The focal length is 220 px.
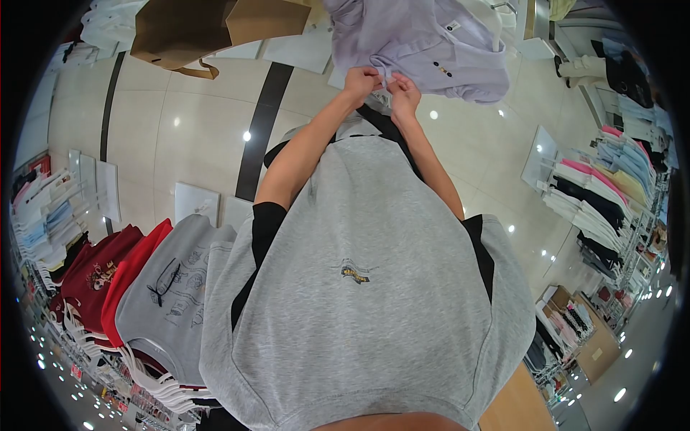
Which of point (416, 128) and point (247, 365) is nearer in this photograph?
point (247, 365)

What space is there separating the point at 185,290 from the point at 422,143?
0.769 m

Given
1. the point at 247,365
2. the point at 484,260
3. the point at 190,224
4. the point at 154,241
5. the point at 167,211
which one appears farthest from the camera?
the point at 167,211

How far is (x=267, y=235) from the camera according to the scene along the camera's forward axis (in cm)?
27.7

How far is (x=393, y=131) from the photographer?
17.45 inches

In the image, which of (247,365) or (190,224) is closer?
(247,365)

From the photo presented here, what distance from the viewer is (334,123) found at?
388 millimetres

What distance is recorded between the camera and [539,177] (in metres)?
1.495

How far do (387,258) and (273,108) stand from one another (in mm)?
1299

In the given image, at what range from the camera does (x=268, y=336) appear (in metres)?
0.179

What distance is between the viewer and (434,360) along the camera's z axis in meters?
0.149

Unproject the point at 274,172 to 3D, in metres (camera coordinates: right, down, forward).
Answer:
(-0.120, -0.085, 0.341)

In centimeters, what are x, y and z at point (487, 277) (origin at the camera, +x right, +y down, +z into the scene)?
(16.2, 6.2, 21.3)

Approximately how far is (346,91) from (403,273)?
0.357 meters

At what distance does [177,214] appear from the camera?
133.2cm

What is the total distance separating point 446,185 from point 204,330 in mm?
476

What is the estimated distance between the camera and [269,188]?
13.15 inches

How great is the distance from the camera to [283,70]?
41.57 inches

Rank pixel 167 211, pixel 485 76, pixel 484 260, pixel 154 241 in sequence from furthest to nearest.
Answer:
pixel 167 211
pixel 154 241
pixel 485 76
pixel 484 260

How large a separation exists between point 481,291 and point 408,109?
1.268 feet

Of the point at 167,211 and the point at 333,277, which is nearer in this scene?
the point at 333,277

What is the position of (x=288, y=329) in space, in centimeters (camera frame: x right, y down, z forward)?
(-5.4, 9.7, 18.1)

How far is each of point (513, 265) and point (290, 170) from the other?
1.210ft
